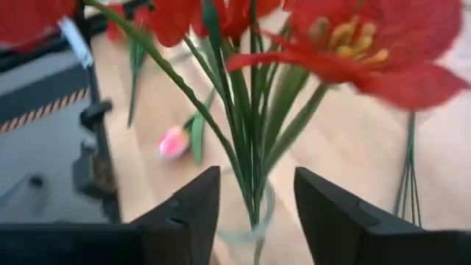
[request] Work out how long the pink tulip bud is.
[A] 5 cm
[B] 3 cm
[C] 9 cm
[D] 1 cm
[reply] [A] 5 cm
[request] Does the pink tulip bud stretch wider than 2 cm?
[A] Yes
[B] No
[reply] [A] Yes
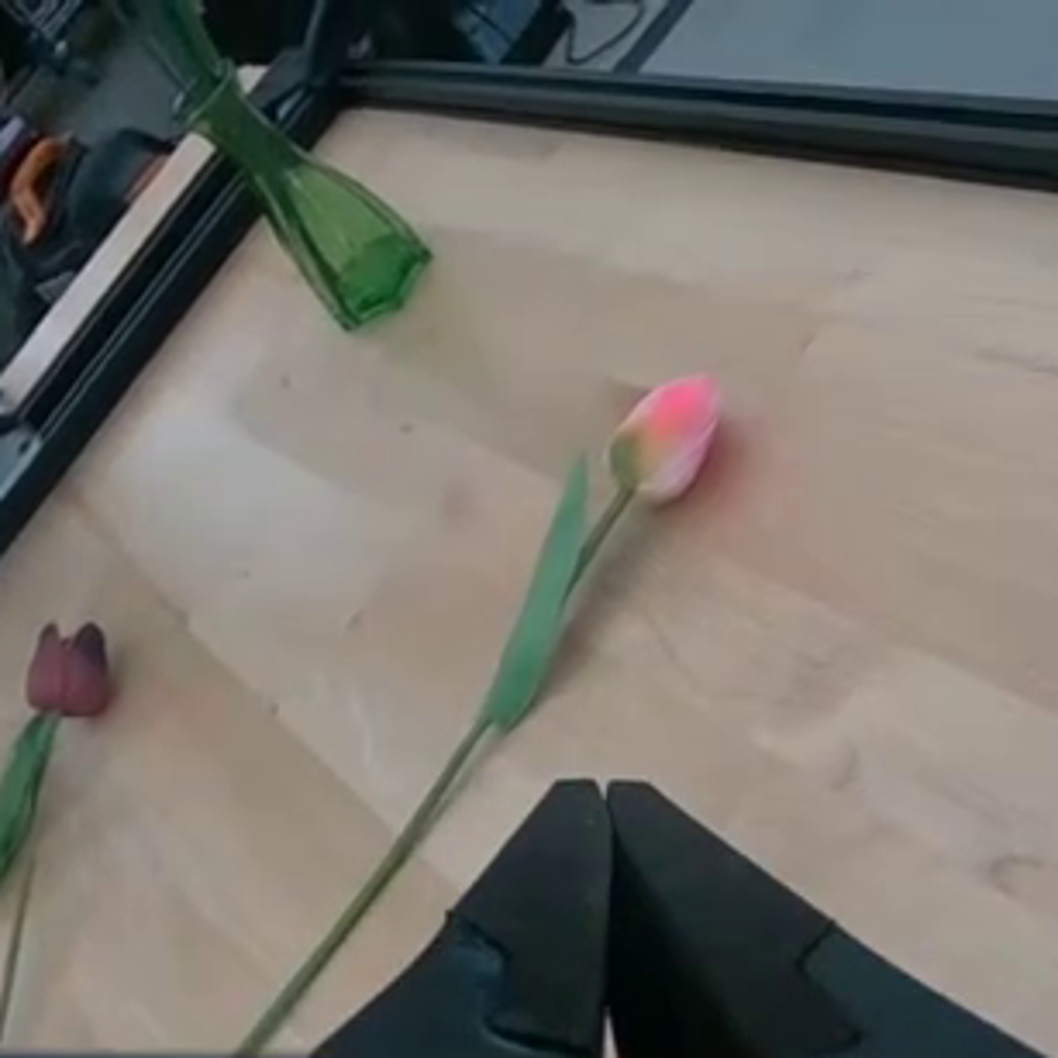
[request] Does the pink tulip at pixel (663, 435) stretch wider than 6 cm?
[A] No
[B] Yes
[reply] [A] No
